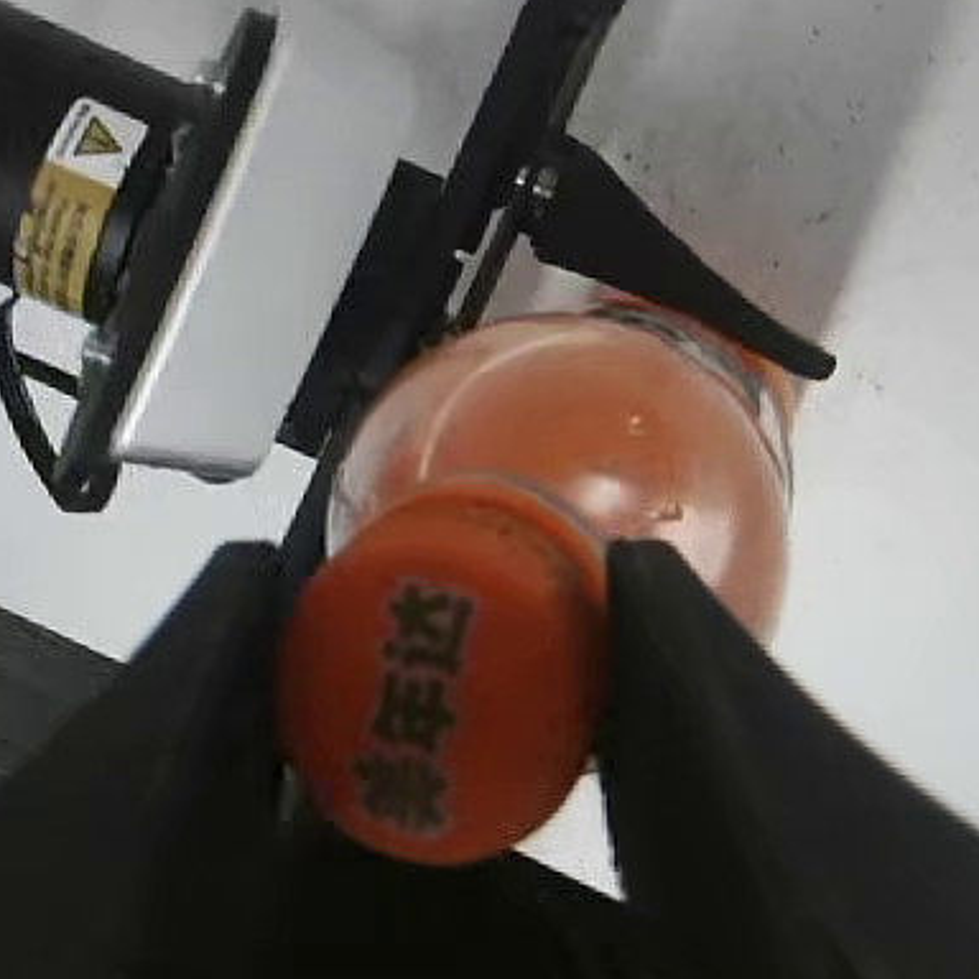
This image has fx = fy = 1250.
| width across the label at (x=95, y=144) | 15 mm |
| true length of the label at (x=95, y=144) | 42 mm |
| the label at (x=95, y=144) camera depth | 244 mm |
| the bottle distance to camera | 105 mm |
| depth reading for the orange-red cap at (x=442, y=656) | 105 mm |
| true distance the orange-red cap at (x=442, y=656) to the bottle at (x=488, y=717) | 6 mm |
